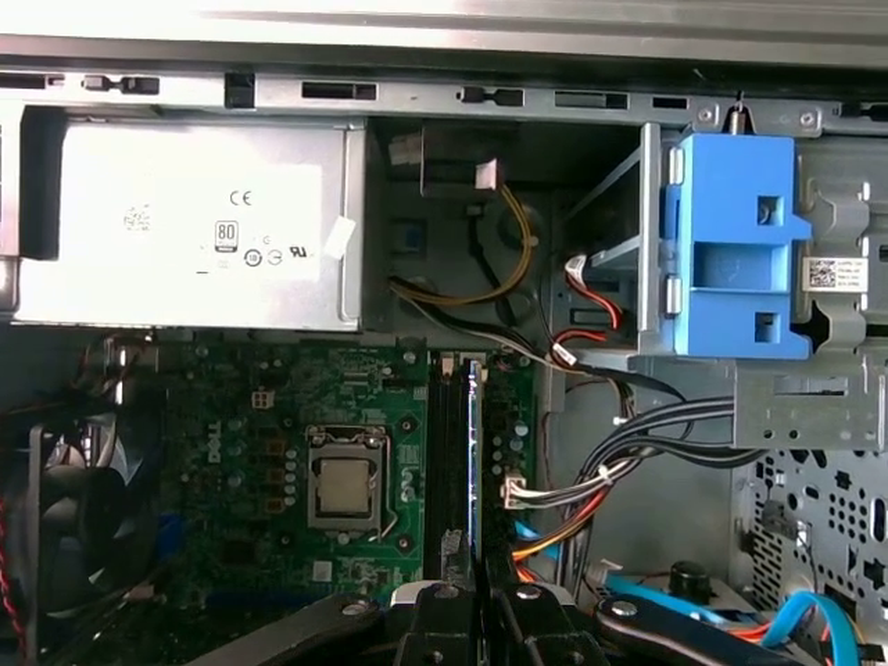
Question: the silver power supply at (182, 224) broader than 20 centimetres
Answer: no

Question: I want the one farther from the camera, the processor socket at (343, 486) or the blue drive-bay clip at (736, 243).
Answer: That would be the processor socket.

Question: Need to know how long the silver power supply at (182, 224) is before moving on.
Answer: It's 11.3 centimetres long.

